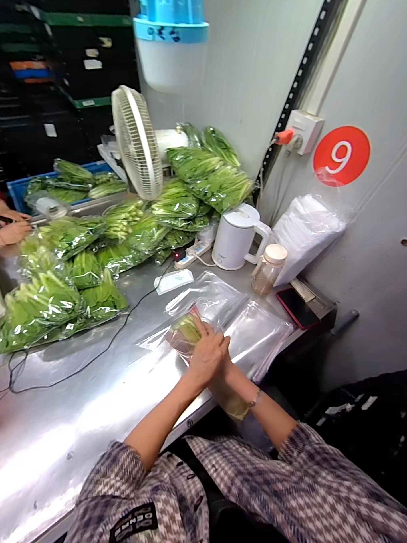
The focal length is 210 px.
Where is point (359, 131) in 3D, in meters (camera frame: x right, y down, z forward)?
(0.365, -0.327, 0.488)

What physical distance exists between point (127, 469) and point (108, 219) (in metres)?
0.69

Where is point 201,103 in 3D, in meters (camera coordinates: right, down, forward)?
(-0.009, -0.736, 0.914)

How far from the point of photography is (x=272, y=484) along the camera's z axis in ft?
0.83

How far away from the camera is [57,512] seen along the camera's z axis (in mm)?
427

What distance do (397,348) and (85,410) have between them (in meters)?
0.95

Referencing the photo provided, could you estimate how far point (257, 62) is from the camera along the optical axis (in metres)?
0.61

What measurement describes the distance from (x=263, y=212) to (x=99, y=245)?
65.5 centimetres

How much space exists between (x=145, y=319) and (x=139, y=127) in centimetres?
59.1

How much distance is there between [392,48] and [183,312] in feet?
2.44

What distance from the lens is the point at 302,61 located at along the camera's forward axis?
1.675 ft

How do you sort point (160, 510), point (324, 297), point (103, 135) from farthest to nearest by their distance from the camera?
point (103, 135) → point (324, 297) → point (160, 510)

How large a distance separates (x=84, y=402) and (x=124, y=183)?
37.50 inches

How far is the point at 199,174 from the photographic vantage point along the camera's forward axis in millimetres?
708

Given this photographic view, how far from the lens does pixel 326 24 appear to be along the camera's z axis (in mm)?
451

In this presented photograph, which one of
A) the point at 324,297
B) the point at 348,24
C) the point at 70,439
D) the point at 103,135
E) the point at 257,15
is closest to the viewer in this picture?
the point at 348,24

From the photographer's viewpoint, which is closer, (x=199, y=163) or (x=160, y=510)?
(x=160, y=510)

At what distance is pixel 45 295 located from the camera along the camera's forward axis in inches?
24.05

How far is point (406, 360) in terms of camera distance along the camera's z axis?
2.196ft

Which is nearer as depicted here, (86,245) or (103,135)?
(86,245)

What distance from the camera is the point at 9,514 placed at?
421mm

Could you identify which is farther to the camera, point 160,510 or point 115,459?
point 115,459

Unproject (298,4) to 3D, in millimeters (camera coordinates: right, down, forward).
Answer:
(215, -605, 473)
